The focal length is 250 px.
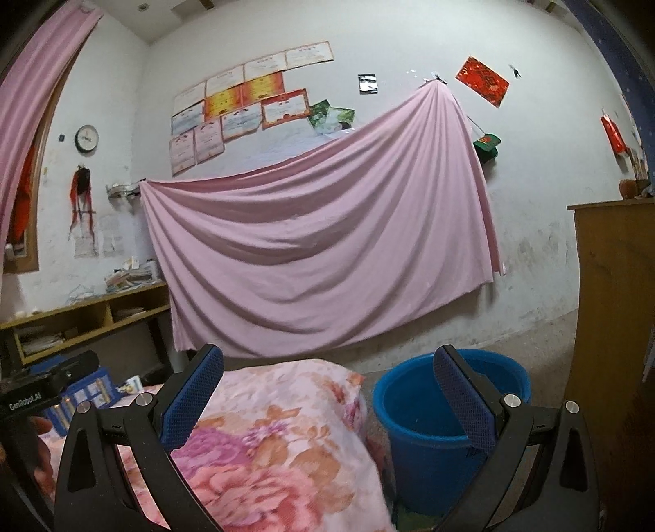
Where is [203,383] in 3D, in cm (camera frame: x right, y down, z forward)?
(-4.8, 4.4, 8.5)

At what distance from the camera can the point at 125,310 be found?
986mm

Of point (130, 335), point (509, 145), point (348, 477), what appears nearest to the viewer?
point (348, 477)

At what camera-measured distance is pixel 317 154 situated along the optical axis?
1.138 meters

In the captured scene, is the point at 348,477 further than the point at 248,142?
No

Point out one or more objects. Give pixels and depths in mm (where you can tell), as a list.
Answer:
- blue plastic bucket (413, 409): 442 mm
- wooden cabinet (610, 327)

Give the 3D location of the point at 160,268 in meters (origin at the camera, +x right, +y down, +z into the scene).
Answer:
(-0.979, -0.031, 1.276)

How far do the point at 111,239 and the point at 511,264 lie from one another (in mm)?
2379

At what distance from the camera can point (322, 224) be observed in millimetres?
1168

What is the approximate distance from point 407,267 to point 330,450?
983 mm

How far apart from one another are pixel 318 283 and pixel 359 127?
82.3cm

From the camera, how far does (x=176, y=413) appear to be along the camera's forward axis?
62mm

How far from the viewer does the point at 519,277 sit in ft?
3.673

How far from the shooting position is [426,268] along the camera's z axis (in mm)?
1113

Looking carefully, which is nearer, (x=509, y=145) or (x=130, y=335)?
(x=509, y=145)

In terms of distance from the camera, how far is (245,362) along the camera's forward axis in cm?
136.4

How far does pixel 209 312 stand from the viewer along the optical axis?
1.207 m

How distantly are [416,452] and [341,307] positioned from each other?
92.7cm
